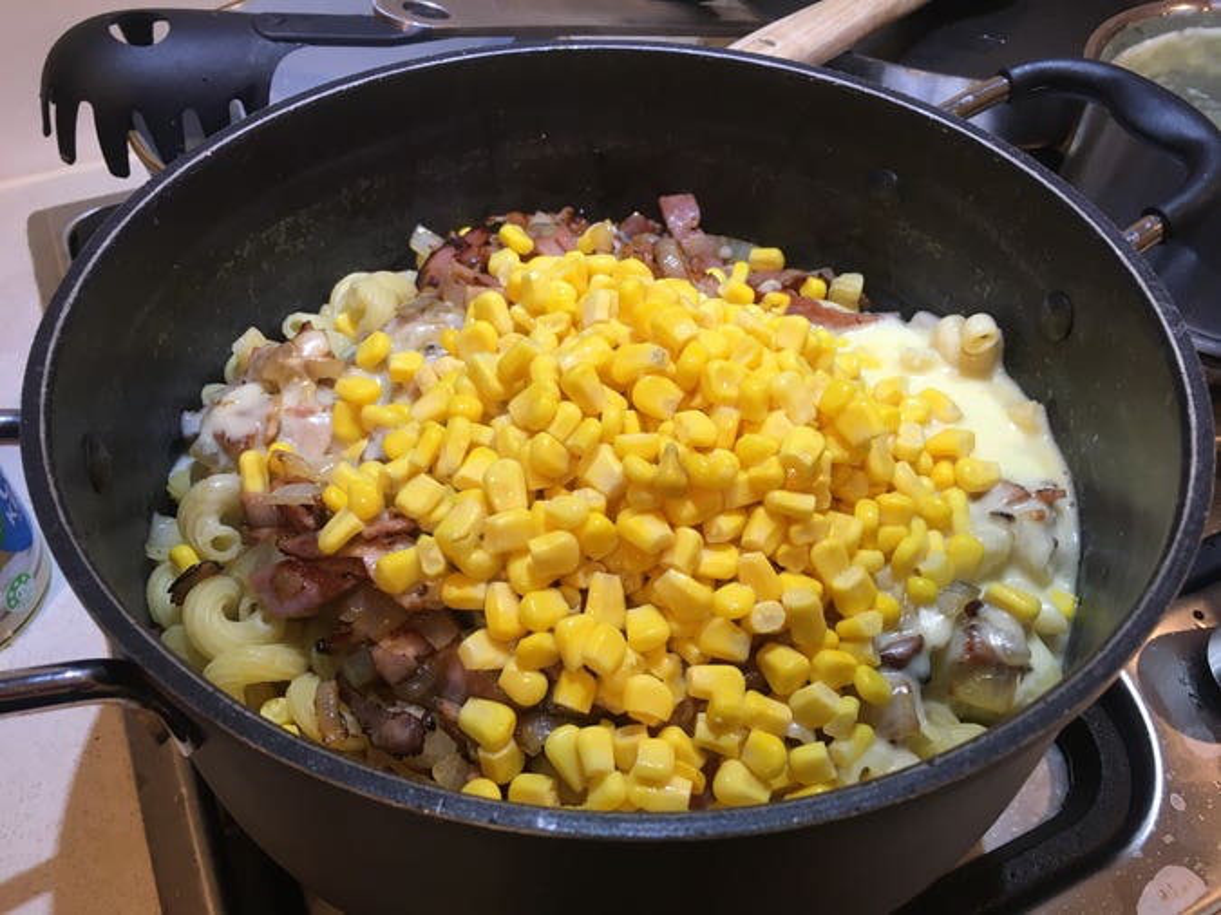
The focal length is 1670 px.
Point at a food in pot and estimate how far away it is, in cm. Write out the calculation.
Pixel: (619, 519)
Edges: (156, 519), (1075, 534)
Apparent size = sqrt((1075 - 156)^2 + (534 - 519)^2) = 919 px
True size ≈ 24.0 cm
Depth = focal length * true size / apparent size = 1670 * 24.0 / 919 = 43.6 cm
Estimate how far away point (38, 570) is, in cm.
52.2
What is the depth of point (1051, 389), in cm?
49.9
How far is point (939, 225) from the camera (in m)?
0.517
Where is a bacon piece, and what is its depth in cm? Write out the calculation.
Pixel: (304, 584)
Edges: (257, 594), (362, 574)
Apparent size = sqrt((362 - 257)^2 + (594 - 574)^2) = 107 px
True size ≈ 2.7 cm
Depth = focal length * true size / apparent size = 1670 * 2.7 / 107 = 42.1 cm
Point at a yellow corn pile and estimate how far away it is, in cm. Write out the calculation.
Pixel: (655, 523)
Edges: (346, 377), (1024, 604)
Apparent size = sqrt((1024 - 346)^2 + (604 - 377)^2) = 715 px
True size ≈ 18.2 cm
Depth = focal length * true size / apparent size = 1670 * 18.2 / 715 = 42.5 cm
